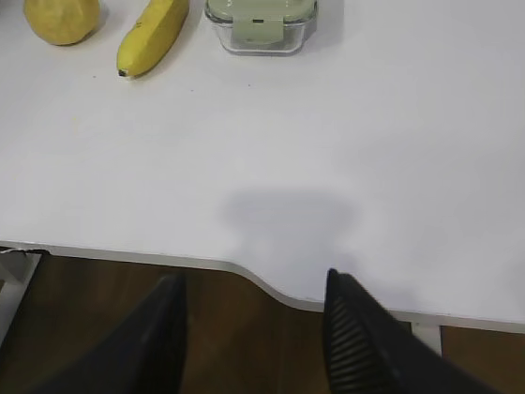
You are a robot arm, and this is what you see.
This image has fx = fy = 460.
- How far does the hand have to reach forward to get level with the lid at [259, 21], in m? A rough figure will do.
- 0.35 meters or so.
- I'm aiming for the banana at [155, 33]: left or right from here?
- I'd say left.
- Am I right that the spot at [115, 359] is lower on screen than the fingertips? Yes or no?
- Yes.
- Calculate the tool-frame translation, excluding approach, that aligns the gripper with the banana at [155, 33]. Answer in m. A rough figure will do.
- It's 0.09 meters to the left and 0.04 meters up.
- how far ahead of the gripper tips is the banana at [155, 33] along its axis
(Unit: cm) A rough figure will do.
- Still 38 centimeters.
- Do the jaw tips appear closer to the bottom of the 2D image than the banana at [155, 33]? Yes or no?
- Yes.
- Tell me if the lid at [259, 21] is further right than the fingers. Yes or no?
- yes
